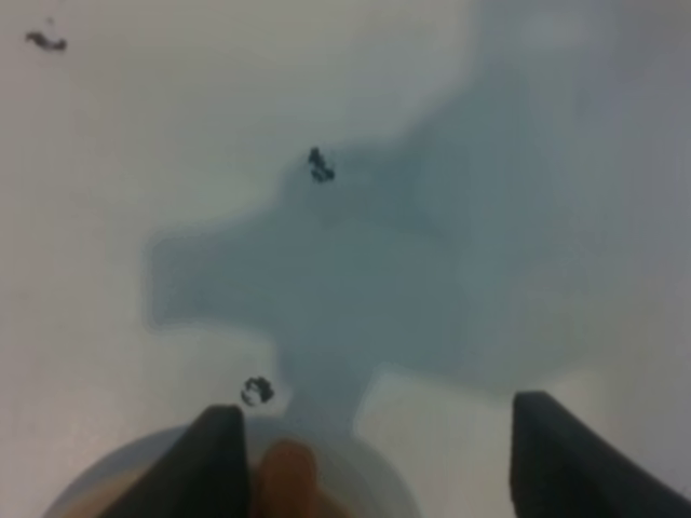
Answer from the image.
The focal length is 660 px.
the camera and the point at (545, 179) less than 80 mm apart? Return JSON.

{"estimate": false}

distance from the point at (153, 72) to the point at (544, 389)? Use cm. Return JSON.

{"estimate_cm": 12.8}

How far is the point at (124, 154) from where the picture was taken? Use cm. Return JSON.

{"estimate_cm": 16.1}

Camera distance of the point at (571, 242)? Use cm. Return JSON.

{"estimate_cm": 17.4}

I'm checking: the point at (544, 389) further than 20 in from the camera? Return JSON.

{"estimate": false}

